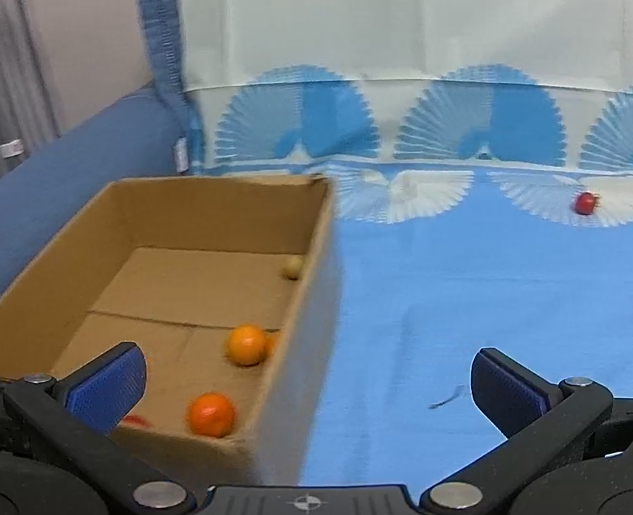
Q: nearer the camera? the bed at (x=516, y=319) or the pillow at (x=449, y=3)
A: bed
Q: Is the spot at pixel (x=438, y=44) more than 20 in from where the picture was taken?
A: Yes.
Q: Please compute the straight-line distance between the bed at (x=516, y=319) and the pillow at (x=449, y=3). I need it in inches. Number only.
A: 18.4
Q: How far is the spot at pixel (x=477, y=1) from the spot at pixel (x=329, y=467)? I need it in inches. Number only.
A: 25.5
